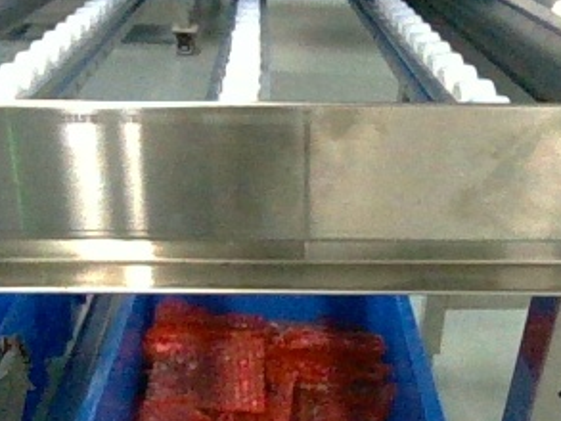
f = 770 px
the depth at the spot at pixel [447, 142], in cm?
34.3 centimeters.
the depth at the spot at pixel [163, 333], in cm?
96.2 centimeters.
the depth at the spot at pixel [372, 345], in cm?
94.6 centimeters.
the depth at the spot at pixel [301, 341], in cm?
93.9 centimeters.
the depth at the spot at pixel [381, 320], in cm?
99.1 centimeters.
